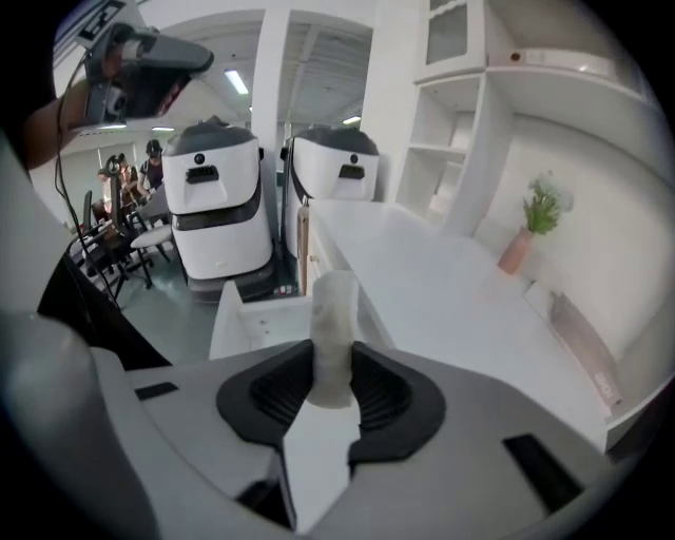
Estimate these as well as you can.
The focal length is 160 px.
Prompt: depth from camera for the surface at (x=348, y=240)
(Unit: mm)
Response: 343

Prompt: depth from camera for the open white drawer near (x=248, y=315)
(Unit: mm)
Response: 230

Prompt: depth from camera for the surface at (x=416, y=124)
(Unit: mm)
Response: 453

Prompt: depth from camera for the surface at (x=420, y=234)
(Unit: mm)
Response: 431

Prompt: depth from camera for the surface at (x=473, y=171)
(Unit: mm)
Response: 335

